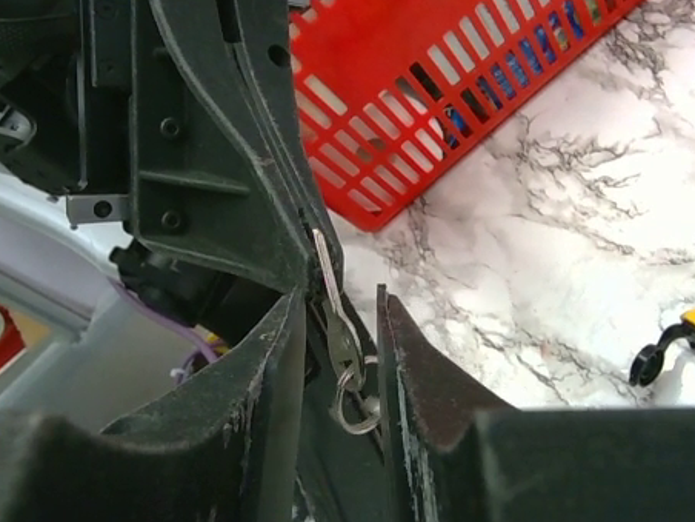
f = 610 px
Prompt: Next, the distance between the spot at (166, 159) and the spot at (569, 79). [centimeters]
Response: about 39.5 cm

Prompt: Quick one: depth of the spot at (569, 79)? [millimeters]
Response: about 484 mm

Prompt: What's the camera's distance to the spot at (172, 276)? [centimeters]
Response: about 46.3 cm

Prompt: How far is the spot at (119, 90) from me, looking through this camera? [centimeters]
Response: about 19.0 cm

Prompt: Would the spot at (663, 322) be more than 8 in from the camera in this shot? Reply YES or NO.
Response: YES

